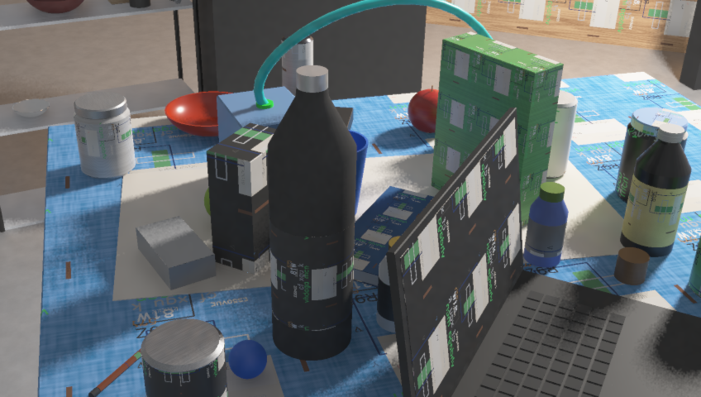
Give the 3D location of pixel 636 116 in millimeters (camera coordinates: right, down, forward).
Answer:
(399, -115, 1185)

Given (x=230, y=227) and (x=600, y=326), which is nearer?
(x=600, y=326)

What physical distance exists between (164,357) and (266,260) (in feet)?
1.106

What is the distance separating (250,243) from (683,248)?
57.0 centimetres

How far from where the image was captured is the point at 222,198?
1.014 metres

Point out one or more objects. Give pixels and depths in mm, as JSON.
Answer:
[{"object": "jar", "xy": [104, 135], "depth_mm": 1215}, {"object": "bottle", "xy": [312, 222], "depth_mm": 824}]

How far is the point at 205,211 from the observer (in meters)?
1.179

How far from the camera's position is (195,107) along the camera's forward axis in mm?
1461

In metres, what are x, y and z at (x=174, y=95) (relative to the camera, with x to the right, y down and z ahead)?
(-0.553, -0.322, 2.654)

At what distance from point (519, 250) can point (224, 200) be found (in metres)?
0.360

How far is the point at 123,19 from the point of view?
14.231 ft

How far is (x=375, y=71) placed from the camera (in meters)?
2.457

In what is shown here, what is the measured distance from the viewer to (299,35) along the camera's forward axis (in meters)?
1.153

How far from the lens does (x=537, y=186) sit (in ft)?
3.766

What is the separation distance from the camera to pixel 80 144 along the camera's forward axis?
1.232 m

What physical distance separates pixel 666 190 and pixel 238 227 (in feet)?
1.742

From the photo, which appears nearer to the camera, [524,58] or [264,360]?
[264,360]

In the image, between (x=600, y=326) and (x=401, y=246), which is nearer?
(x=401, y=246)
